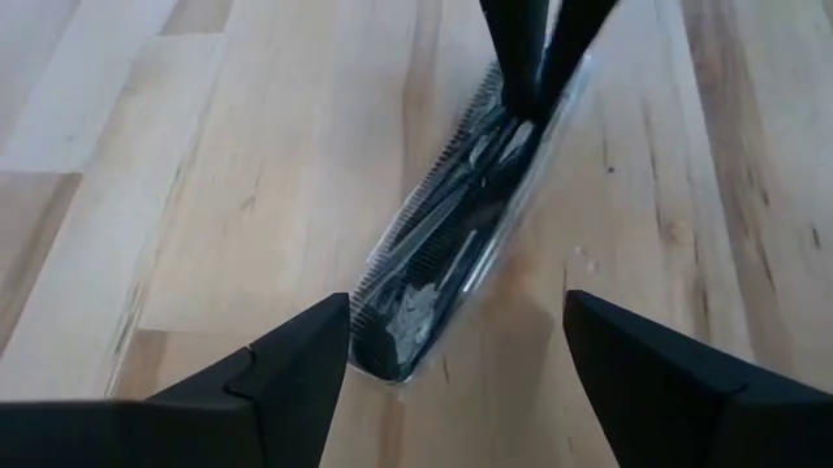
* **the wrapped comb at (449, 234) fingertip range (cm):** 2.3
